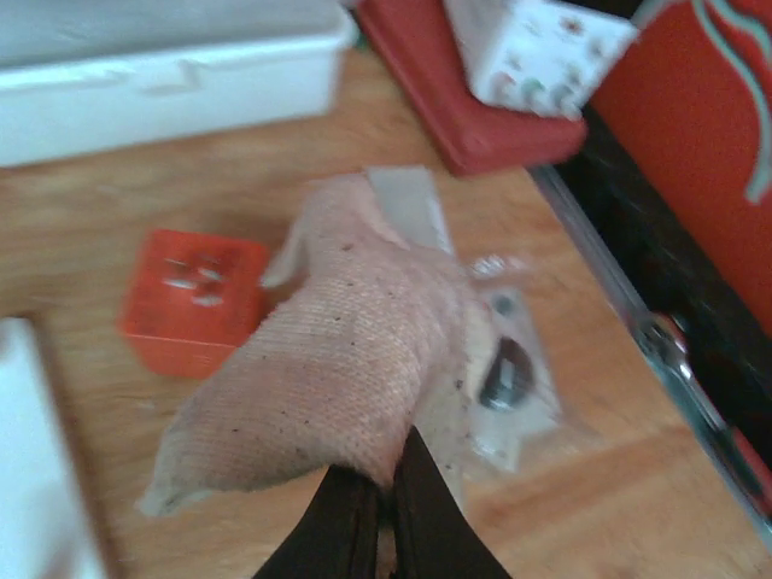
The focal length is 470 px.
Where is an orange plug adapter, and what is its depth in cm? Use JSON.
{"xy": [197, 302], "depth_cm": 22.4}
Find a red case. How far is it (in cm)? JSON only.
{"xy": [478, 138], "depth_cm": 34.0}
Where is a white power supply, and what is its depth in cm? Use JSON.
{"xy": [537, 57], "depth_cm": 31.5}
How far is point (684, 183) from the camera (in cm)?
36.0
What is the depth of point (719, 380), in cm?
32.5
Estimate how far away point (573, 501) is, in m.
0.266
